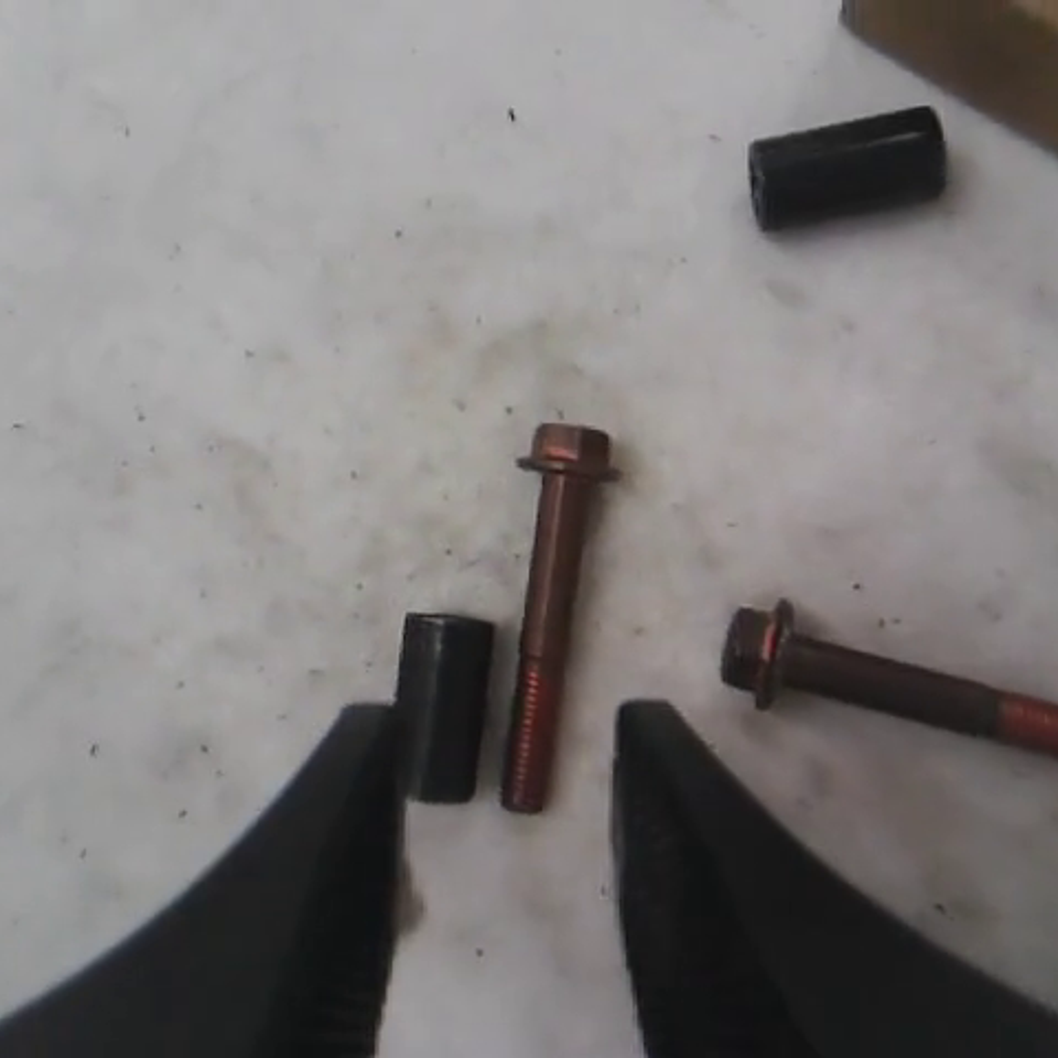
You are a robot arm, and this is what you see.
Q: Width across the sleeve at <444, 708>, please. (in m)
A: Around 0.018 meters across.
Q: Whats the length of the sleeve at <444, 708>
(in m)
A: Roughly 0.035 meters at its longest.
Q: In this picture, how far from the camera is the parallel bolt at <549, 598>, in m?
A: Looks like 0.207 meters.
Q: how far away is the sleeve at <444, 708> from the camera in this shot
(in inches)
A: 8.0 inches from the camera.
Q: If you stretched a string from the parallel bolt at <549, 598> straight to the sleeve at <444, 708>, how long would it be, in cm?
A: Somewhere around 2.9 centimeters.
